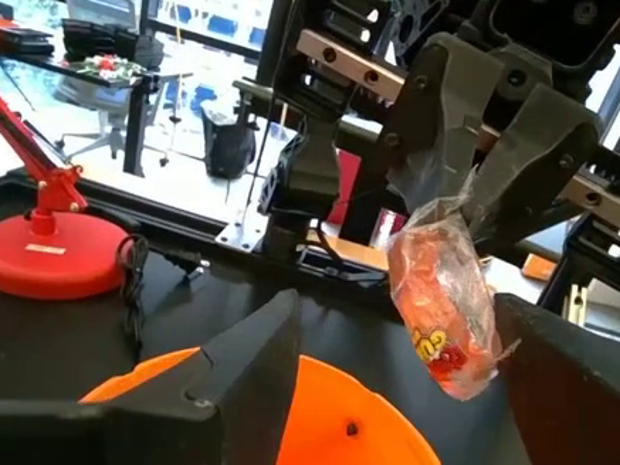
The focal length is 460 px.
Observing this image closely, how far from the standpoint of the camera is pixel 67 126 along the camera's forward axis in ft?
10.160

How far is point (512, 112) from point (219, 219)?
55.1 centimetres

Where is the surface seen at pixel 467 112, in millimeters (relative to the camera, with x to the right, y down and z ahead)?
(55, -42, 158)

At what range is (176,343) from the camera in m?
0.448

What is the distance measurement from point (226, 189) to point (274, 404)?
2.996m

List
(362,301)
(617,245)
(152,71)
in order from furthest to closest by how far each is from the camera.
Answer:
(152,71) > (362,301) > (617,245)

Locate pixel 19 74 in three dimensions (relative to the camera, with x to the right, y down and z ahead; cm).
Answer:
(-185.4, -101.3, 304.4)

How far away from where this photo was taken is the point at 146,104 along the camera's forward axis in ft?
6.932

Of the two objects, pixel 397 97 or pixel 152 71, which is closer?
pixel 397 97

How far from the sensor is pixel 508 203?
14.6 cm

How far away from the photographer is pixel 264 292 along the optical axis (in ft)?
1.848

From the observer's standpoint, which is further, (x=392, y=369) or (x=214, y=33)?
(x=214, y=33)

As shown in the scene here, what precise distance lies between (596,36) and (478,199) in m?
0.093

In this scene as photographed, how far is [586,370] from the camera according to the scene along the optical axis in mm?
62

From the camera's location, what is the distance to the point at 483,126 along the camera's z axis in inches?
6.47

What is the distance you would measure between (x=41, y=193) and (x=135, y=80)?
155.4cm

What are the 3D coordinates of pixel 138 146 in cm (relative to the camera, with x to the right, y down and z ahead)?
(-80.3, -40.4, 221.4)

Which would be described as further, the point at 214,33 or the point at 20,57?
the point at 214,33

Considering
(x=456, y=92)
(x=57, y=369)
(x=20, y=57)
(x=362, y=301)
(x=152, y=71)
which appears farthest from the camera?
(x=152, y=71)

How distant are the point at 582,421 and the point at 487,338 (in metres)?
0.035

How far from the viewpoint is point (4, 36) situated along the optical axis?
1.751m

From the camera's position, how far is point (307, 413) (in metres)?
0.264

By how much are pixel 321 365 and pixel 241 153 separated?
9.761 feet
